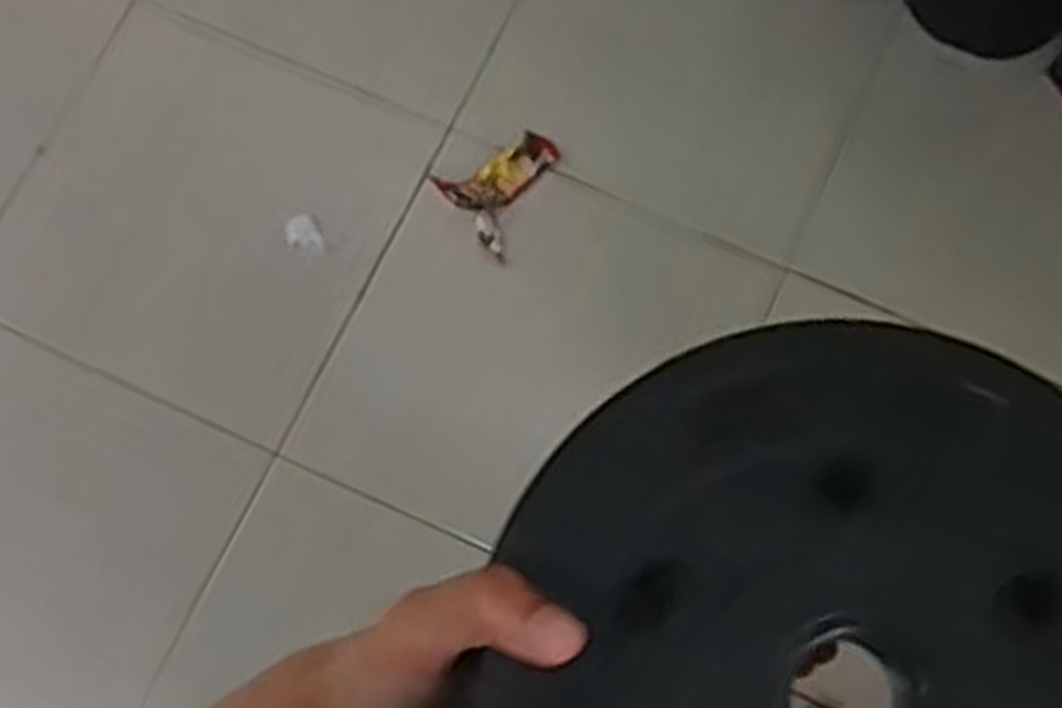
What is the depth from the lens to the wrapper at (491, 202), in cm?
136.9
